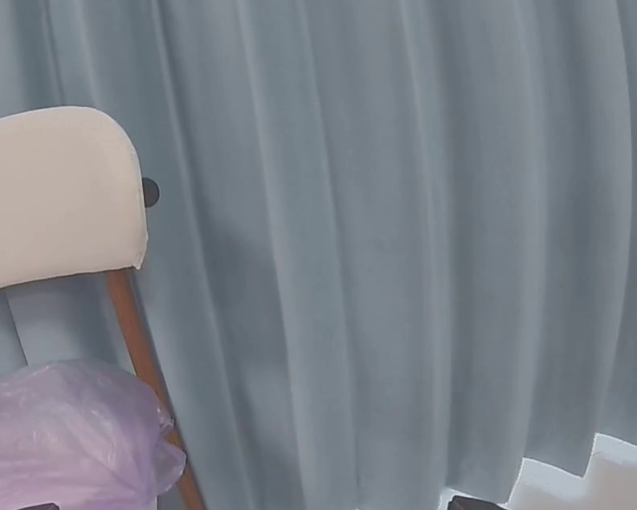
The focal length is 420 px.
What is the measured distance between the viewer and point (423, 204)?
546 millimetres

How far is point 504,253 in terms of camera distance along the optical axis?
0.624 m

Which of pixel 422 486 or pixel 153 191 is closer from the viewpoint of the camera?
pixel 153 191

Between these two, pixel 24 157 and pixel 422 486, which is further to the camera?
pixel 422 486

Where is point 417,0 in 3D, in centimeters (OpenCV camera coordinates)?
(14.7, -35.7, 54.8)

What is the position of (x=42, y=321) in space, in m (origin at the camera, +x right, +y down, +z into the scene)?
(-0.391, 0.089, 0.507)

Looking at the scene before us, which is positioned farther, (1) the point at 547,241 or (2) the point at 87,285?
(1) the point at 547,241

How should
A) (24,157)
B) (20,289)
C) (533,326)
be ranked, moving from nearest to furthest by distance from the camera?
(24,157)
(20,289)
(533,326)

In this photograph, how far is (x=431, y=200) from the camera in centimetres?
53.8

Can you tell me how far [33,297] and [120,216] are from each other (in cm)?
27.7

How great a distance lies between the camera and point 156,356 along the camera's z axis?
0.503m

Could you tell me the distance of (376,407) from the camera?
0.667 m

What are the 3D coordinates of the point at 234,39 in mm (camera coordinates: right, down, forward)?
(-97, -271, 489)

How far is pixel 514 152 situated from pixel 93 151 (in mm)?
544

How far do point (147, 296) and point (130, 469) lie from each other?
247 mm

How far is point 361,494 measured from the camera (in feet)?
2.410

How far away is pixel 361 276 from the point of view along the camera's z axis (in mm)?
631

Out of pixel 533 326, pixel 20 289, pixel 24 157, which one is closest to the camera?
pixel 24 157

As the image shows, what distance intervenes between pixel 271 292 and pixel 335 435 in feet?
0.948

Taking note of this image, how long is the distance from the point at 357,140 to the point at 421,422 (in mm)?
429

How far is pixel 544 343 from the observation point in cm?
75.2

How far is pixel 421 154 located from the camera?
532 millimetres

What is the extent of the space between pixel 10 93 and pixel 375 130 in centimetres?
49.2
